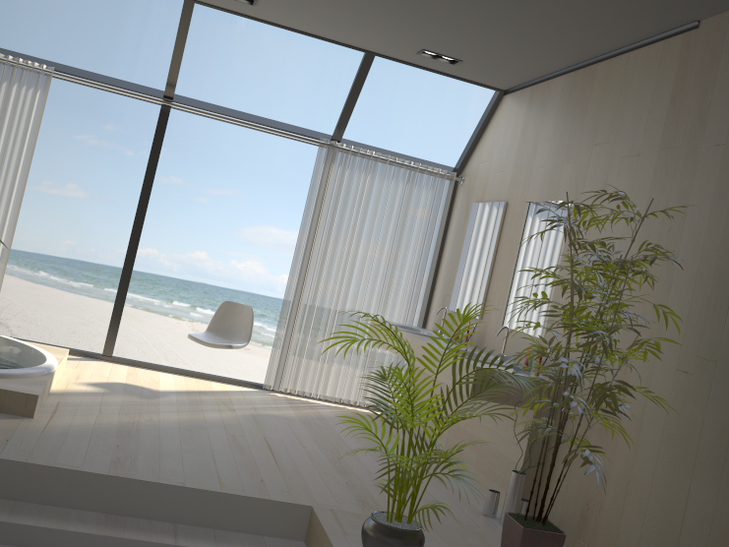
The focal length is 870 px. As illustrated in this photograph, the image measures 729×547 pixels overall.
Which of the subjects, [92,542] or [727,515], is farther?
[92,542]

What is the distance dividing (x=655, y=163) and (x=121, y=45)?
13.9m

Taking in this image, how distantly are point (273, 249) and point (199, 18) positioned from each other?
4.71 meters

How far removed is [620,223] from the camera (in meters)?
4.66

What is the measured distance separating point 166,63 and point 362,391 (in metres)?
11.3

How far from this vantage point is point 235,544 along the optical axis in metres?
3.97

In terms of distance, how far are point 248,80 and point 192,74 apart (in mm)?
1082

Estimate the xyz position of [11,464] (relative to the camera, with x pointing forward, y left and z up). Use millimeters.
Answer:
(3886, 1549, -837)

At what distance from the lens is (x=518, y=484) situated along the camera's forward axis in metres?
4.61

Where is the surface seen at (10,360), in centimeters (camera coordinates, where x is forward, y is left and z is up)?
(592, 238, -58)

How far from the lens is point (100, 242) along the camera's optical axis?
54.4 ft

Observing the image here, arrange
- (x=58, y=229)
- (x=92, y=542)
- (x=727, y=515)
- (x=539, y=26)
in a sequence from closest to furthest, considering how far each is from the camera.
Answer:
(x=727, y=515) → (x=92, y=542) → (x=539, y=26) → (x=58, y=229)

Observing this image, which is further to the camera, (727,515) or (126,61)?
(126,61)

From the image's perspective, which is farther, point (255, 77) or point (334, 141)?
point (255, 77)

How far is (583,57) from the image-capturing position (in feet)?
17.7

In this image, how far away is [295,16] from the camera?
5994 millimetres

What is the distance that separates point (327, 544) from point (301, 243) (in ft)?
11.6

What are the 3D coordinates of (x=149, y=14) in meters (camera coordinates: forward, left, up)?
(16.50, 4.11, 4.94)

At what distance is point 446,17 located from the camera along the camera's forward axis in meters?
5.22

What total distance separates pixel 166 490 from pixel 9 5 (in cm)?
1382

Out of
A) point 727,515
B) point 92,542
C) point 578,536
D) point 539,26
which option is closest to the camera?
point 727,515

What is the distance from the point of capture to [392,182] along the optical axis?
7207 millimetres

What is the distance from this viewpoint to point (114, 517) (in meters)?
3.96
